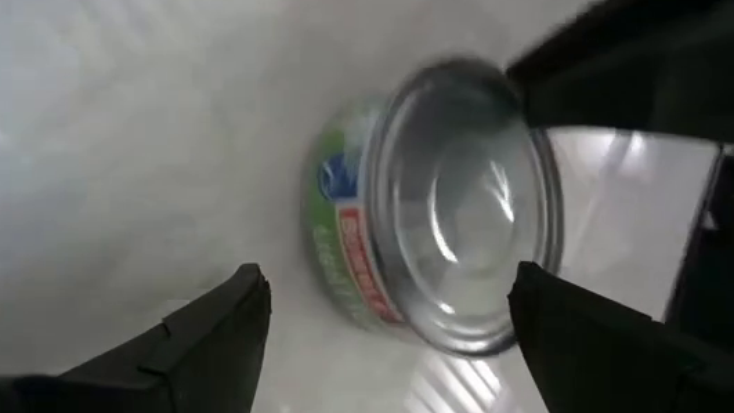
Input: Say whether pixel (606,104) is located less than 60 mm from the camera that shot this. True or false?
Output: False
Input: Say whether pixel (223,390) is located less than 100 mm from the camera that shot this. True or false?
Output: True
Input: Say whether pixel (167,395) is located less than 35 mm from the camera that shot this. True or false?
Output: False
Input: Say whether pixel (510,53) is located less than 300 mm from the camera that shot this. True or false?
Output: True
